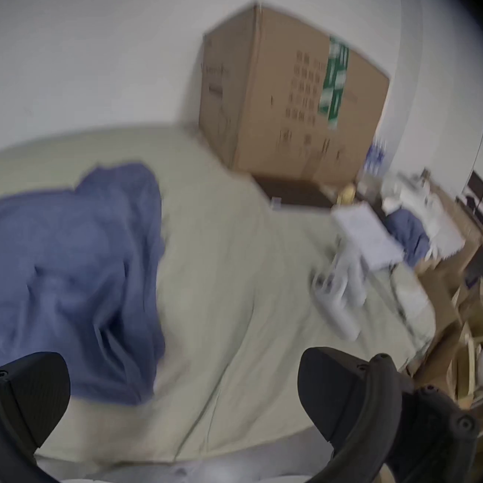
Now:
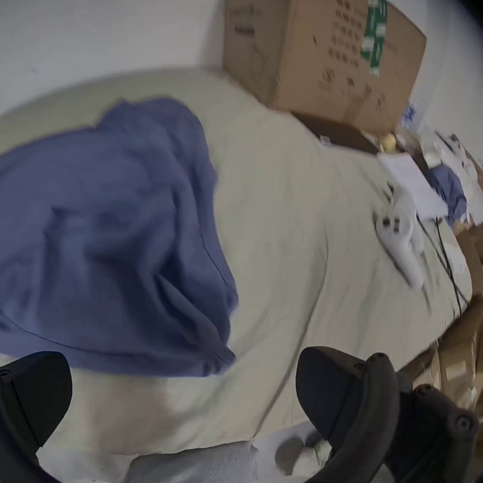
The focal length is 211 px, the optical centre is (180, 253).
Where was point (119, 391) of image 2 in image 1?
[73, 412]
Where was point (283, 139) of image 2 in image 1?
[234, 206]
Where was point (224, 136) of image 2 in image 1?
[179, 206]
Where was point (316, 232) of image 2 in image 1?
[244, 297]
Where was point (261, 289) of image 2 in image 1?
[185, 345]
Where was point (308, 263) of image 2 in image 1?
[231, 324]
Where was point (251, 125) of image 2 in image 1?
[207, 193]
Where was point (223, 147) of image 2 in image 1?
[175, 218]
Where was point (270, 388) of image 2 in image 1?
[187, 422]
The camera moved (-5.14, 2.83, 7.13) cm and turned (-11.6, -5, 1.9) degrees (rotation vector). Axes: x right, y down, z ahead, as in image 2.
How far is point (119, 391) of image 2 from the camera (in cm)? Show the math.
In image 1: (73, 412)
Lens distortion: too large to triangulate
Depth ≈ 16.6 cm
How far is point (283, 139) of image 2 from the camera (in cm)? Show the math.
In image 1: (234, 206)
Lens distortion: too large to triangulate
Depth ≈ 35.5 cm
